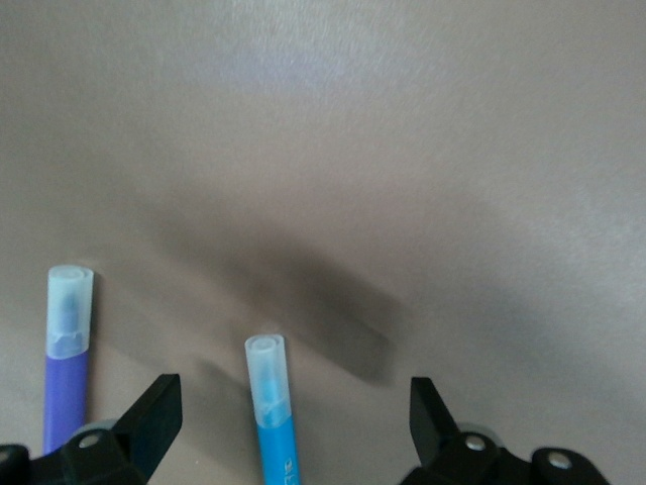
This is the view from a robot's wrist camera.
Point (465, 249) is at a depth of 14.5 centimetres.
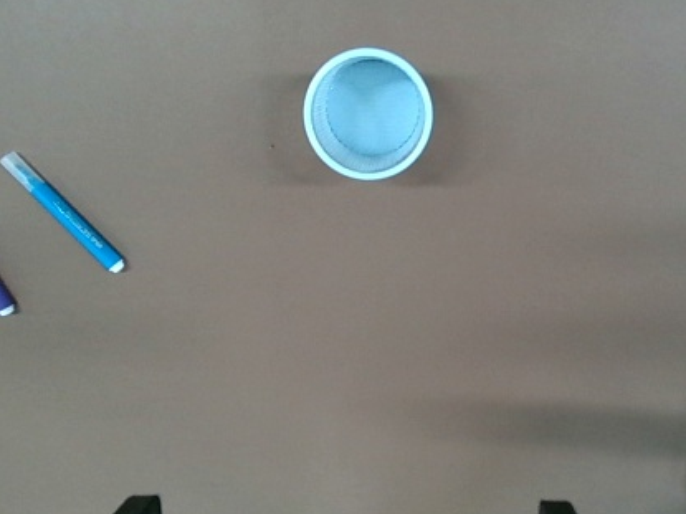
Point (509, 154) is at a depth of 54.1 centimetres.
